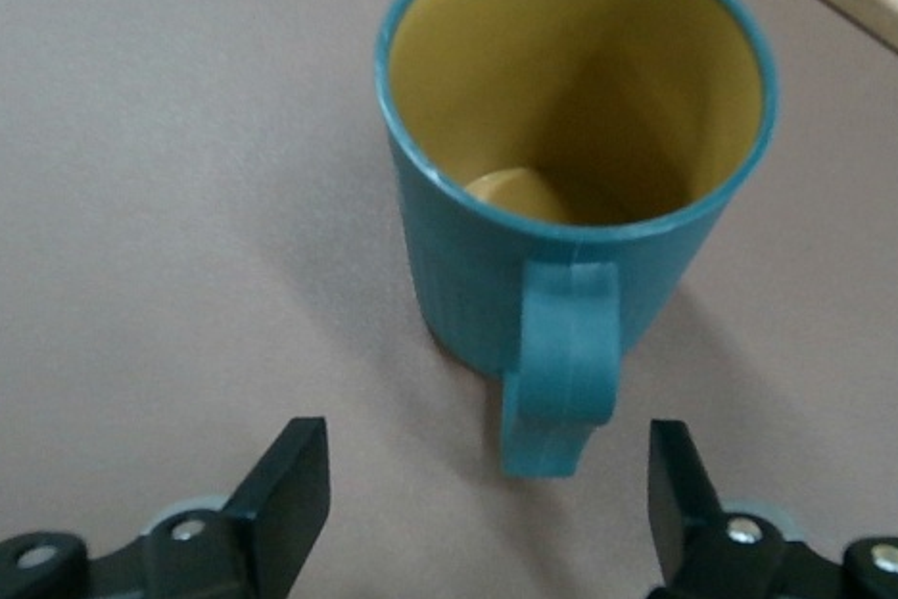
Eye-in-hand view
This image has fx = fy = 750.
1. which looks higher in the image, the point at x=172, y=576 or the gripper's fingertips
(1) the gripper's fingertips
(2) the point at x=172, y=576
(1) the gripper's fingertips
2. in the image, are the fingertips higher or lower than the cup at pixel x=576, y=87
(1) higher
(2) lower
(2) lower
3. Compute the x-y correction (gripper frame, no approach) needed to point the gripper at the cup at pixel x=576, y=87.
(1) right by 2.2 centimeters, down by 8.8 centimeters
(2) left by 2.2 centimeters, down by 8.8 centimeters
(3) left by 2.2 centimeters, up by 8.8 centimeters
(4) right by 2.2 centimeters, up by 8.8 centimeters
(4) right by 2.2 centimeters, up by 8.8 centimeters
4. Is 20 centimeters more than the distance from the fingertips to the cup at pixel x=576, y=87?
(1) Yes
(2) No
(1) Yes
